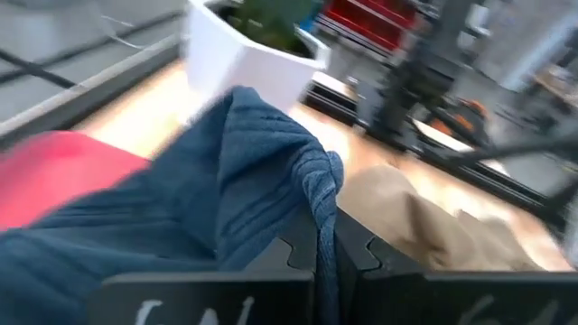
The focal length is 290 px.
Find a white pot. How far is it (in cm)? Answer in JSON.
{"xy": [229, 61], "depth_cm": 24.1}
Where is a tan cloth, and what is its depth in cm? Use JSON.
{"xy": [458, 244], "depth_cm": 26.7}
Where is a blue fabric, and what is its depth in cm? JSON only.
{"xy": [115, 238], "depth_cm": 15.5}
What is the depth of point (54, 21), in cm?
190.5
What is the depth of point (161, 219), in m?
0.158
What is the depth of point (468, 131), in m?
2.074
